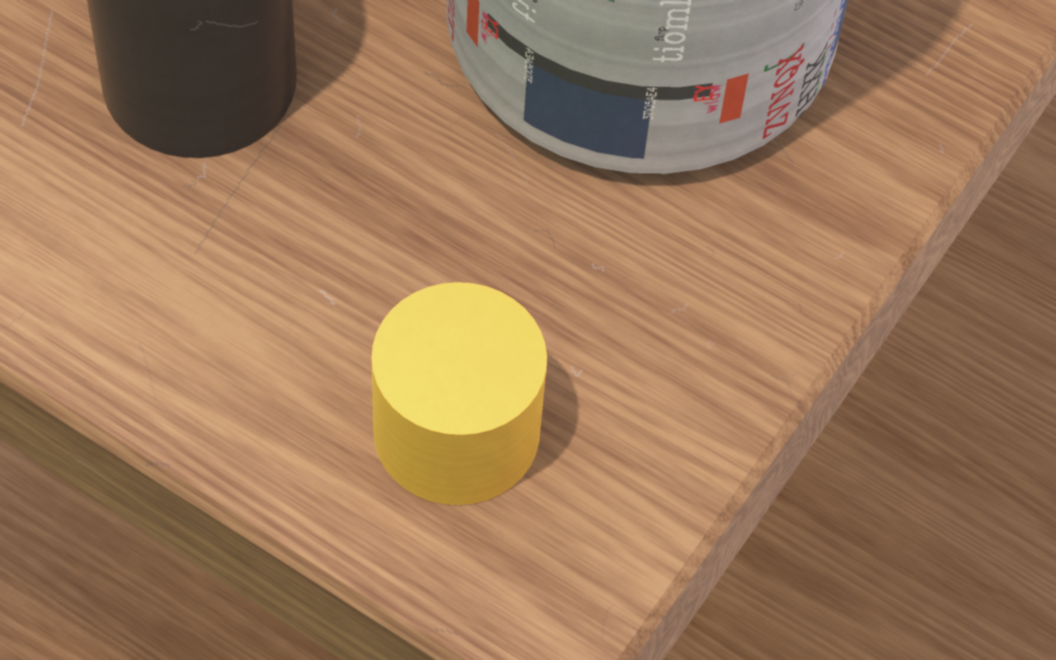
What's the camera depth reading for the cap located at <458, 393>? I need it in inches.

~16.7 inches

Could you estimate how far the spot at <850, 632> is from the camera? I need it in inches.

~52.8 inches

What depth does the camera see the spot at <163, 497> at? I need it in inches.

~17.6 inches

